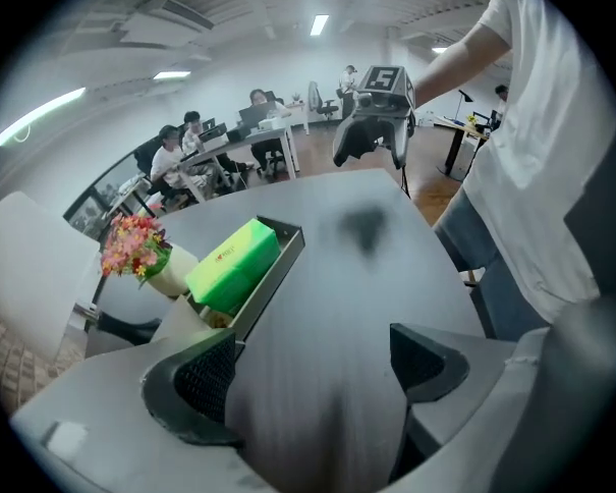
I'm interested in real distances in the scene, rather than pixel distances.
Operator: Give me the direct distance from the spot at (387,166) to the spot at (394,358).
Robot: roughly 247.5 cm
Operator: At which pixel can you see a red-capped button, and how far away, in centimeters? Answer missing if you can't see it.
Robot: missing
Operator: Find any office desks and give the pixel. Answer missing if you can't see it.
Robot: (248,141)
